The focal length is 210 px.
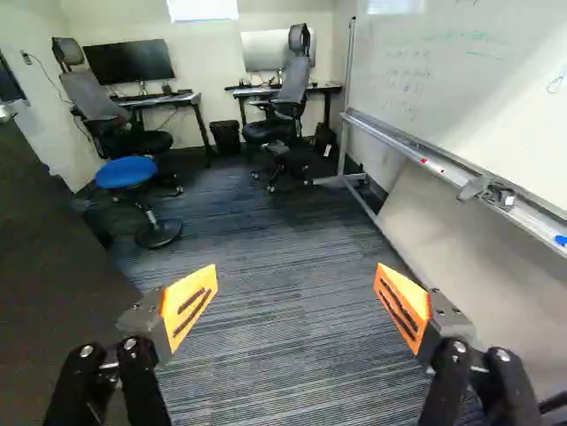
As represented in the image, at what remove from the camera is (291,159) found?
2.373 meters

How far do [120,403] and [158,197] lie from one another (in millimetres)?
1784

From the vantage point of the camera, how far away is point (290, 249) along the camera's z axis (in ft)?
4.650

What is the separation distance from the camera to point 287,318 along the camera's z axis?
104.7 cm

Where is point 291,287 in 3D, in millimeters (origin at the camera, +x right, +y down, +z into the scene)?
(1, 367, 1188)

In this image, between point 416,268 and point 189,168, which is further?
point 189,168

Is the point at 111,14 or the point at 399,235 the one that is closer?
the point at 399,235

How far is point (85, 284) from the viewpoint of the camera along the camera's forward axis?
28.14 inches

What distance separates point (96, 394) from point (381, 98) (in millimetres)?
1490

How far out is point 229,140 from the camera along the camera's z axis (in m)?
2.785

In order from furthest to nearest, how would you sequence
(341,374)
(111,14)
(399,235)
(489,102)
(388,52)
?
(111,14)
(399,235)
(388,52)
(341,374)
(489,102)

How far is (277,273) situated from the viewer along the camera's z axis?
1.265m

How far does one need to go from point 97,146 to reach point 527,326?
269.9 cm

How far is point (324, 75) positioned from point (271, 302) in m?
2.854

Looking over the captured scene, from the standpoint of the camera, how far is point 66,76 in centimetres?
146.1

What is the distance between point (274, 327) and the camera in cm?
101.2

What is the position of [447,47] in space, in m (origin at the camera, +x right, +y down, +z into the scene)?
(0.577, -0.644, 0.756)

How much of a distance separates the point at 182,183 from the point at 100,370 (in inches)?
96.52

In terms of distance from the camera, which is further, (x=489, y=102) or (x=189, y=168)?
(x=189, y=168)

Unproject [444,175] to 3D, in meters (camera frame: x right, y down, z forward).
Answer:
(0.575, -0.176, 0.787)

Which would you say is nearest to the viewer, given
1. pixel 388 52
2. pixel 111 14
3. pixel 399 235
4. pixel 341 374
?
pixel 341 374

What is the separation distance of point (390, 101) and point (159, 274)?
5.455 ft

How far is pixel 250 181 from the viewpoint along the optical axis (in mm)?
2220
